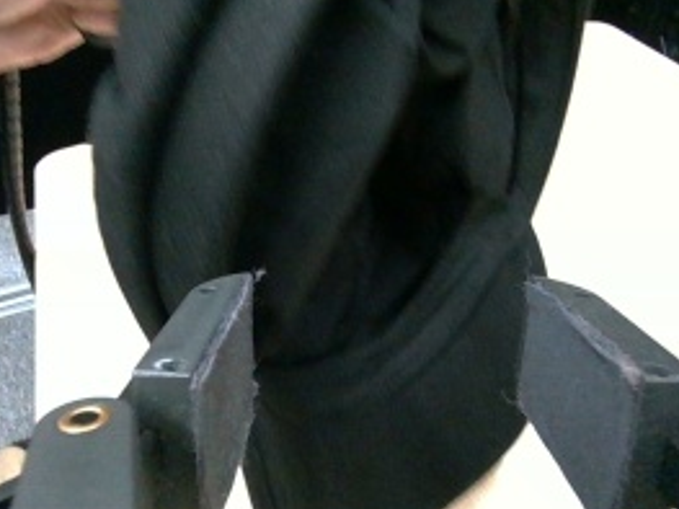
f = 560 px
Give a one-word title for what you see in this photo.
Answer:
Fabric
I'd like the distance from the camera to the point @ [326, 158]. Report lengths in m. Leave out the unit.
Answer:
0.140
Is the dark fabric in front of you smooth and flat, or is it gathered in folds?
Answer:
The dark fabric is gathered in loose folds.
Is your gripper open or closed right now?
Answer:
My gripper is open, with a wide gap between its jaws.
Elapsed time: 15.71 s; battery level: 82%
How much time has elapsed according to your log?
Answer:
The elapsed time is 15.71 s.
